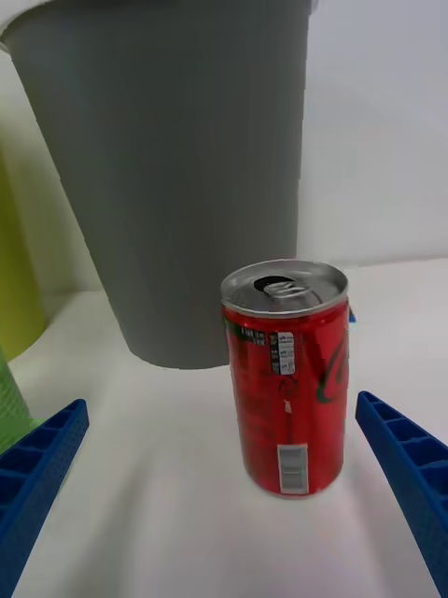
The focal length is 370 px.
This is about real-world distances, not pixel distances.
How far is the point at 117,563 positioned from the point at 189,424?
0.278 feet

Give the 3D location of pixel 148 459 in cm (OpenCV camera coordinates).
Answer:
(-4.3, 9.2, 21.1)

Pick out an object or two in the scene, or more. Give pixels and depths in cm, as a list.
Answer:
- upright red soda can (287, 378): 14.2 cm

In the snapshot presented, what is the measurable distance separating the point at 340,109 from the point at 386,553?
35.9 centimetres

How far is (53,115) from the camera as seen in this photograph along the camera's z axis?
208 mm

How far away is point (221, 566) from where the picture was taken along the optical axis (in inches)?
6.09

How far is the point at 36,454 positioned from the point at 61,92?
0.597 feet

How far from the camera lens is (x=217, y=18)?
0.178 meters

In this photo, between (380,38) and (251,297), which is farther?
(380,38)

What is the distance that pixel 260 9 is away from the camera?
0.609 feet

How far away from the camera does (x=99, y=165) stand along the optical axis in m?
0.213

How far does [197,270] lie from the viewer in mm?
243

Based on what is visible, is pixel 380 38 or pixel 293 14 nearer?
pixel 293 14

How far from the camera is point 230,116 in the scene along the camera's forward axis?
0.203m

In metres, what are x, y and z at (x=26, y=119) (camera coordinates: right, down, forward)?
(-0.200, -0.184, 0.369)

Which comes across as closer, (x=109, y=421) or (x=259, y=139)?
(x=259, y=139)

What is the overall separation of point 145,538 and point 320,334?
0.127 m

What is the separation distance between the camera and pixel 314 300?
0.136m
